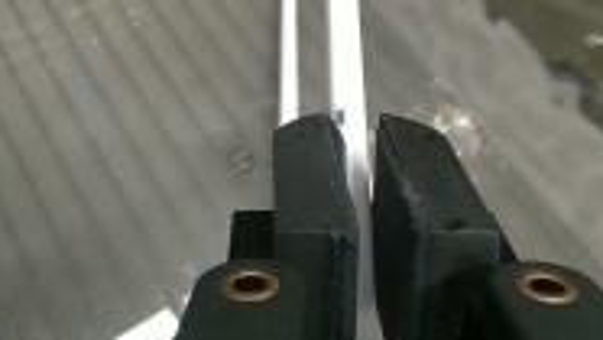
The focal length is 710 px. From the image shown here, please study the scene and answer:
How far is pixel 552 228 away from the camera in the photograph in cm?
21.8

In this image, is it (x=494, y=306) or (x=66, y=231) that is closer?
(x=494, y=306)

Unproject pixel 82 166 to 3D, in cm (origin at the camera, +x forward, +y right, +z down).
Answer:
(21.0, -6.5, -0.1)

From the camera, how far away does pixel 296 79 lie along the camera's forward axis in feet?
0.761

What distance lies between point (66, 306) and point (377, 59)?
0.414 feet

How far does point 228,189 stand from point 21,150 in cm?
6.3

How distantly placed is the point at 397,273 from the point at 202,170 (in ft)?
0.448

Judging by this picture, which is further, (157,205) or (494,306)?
(157,205)

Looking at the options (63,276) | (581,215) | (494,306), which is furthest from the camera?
(581,215)

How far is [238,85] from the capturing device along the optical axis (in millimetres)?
229

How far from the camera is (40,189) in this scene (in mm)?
205

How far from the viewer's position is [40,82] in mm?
222

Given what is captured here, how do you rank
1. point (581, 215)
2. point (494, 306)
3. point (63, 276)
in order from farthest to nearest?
point (581, 215), point (63, 276), point (494, 306)

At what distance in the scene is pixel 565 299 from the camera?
0.227 ft

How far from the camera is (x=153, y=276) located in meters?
0.196

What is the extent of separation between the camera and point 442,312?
0.256 feet

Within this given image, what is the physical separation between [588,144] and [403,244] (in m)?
0.175

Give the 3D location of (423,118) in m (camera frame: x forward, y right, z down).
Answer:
(0.231, 0.040, -0.017)

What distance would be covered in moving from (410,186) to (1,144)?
16.2cm

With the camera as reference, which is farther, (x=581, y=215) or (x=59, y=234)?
(x=581, y=215)

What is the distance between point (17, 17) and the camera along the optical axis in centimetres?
23.3

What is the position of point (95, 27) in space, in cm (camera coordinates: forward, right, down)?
(23.5, -7.0, -4.8)

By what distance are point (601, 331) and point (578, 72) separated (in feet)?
0.631
